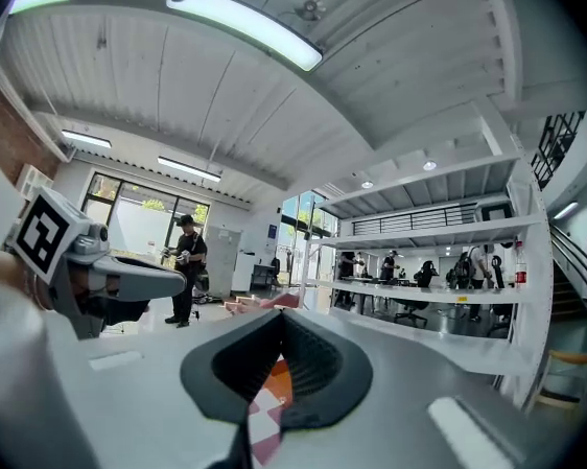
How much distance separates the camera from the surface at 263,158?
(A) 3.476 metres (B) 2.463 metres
B
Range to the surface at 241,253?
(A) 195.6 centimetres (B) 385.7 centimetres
B
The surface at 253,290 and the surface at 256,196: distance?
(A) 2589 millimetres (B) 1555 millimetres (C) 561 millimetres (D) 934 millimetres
A
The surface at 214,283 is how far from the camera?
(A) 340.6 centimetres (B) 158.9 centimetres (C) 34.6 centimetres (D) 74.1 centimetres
A
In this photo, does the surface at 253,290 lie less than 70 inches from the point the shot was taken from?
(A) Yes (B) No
B
